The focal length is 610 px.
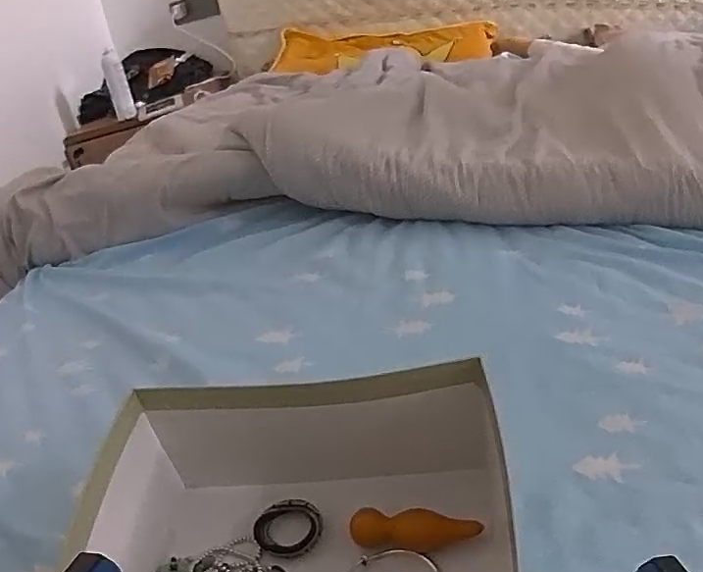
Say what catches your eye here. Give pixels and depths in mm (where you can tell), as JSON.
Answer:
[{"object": "orange gourd charm", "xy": [413, 526], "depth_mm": 361}, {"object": "rumpled grey duvet", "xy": [525, 143], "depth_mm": 765}, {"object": "black bangle", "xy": [288, 523]}]

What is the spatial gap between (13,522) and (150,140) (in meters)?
0.907

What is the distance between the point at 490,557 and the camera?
1.137ft

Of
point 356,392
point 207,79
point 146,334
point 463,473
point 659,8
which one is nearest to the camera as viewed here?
point 356,392

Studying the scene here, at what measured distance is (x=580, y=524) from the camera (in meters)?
0.357

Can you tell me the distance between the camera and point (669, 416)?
42.0 centimetres

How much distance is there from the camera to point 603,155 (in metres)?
0.697

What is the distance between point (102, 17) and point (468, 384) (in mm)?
2005

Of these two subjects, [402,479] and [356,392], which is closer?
[356,392]

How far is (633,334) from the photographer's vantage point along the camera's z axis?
513mm

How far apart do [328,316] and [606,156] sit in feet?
1.309

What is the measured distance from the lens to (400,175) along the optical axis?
0.742 metres

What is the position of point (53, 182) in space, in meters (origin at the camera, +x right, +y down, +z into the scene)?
(-0.473, -0.179, 0.876)

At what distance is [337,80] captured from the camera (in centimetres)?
117.5

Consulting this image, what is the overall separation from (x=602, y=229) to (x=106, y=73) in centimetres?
139.0

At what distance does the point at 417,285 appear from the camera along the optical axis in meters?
0.643

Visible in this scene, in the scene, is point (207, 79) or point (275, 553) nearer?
point (275, 553)

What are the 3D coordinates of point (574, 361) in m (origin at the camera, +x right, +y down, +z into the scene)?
(0.193, 0.062, 0.495)
